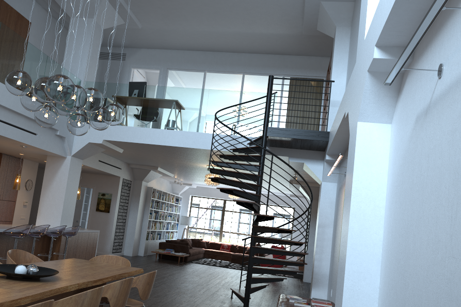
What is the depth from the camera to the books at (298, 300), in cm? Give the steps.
Edges: (289, 299), (307, 302)
Physical size across the view ≈ 27.1 cm
Size in the image = √((307 - 289)² + (302 - 299)²) = 18 px
Focal length ≈ 460 px
Depth = focal length · physical size / size in the image = 460 · 27.1 / 18 = 692.6 cm
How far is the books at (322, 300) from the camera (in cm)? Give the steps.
Edges: (311, 301), (331, 302)
Physical size across the view ≈ 29.9 cm
Size in the image = √((331 - 311)² + (302 - 301)²) = 20 px
Depth = focal length · physical size / size in the image = 460 · 29.9 / 20 = 687.7 cm
